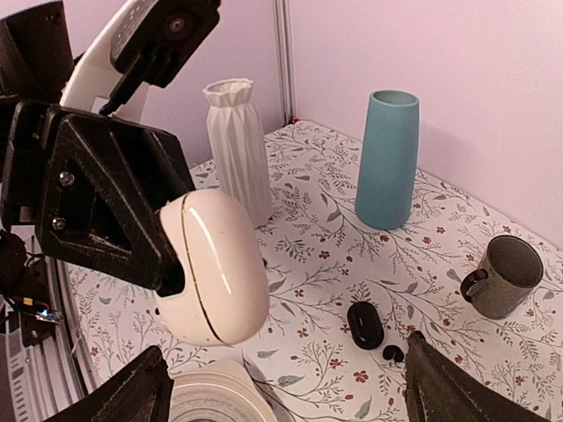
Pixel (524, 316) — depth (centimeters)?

Depth: 32.2 centimeters.

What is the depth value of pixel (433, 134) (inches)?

Maybe 21.6 inches.

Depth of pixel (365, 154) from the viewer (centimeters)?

Estimated at 42.9 centimeters.

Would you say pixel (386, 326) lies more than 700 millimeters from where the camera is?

No

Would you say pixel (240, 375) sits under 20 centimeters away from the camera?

No

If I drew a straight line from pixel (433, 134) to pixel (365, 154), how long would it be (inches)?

Around 9.1 inches, point to point.

